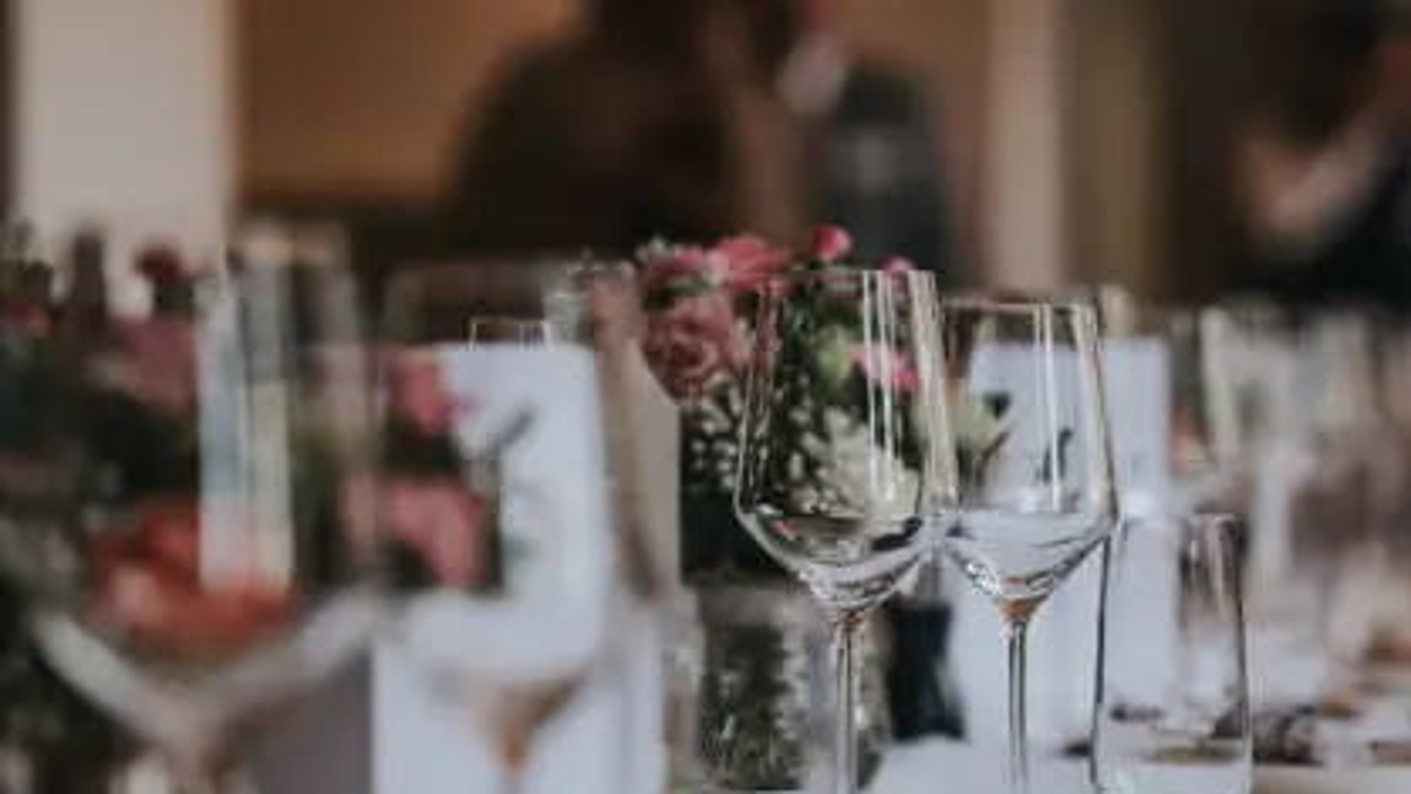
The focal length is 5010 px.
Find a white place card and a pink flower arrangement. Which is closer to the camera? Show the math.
White place card: at (427, 758), depth ≈ 163.6 cm
Pink flower arrangement: at (730, 346), depth ≈ 188.1 cm
Depths: 163.6 < 188.1
Closer to the camera: white place card
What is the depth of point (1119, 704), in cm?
180.6
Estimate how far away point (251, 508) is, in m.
1.328
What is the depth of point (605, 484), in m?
1.406
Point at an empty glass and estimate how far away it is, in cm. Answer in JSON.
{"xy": [518, 562], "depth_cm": 141.3}
